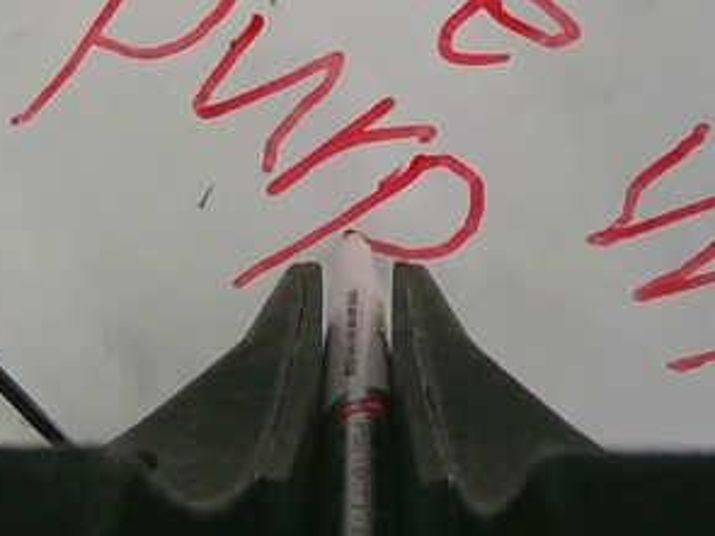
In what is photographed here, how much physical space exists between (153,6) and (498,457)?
146 mm

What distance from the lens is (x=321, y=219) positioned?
20.2 centimetres

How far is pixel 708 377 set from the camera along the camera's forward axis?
0.616 ft

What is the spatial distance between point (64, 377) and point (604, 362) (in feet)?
0.427

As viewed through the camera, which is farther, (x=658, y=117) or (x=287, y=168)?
(x=287, y=168)

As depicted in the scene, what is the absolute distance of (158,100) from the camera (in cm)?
20.4

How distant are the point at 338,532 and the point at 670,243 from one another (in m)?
0.112

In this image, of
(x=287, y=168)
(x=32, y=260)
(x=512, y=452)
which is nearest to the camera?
(x=512, y=452)

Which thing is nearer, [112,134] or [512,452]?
[512,452]

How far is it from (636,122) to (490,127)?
2.7 centimetres

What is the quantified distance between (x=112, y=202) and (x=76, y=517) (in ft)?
0.614

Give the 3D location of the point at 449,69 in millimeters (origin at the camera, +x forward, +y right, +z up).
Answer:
(182, 18, 39)

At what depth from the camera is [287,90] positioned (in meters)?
0.194

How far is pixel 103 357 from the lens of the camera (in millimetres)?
233

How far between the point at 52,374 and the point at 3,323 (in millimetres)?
18

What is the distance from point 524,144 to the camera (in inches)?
7.19

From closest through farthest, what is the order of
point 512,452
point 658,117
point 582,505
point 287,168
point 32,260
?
point 582,505, point 512,452, point 658,117, point 287,168, point 32,260

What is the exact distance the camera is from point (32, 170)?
0.221m

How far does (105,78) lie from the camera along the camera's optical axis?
0.676 feet

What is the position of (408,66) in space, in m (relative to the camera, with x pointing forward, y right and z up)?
(0.184, 0.010, 0.040)

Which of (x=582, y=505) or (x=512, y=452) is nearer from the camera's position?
(x=582, y=505)

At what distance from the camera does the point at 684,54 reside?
0.551ft

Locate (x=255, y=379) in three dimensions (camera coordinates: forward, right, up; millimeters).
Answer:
(100, -10, -11)
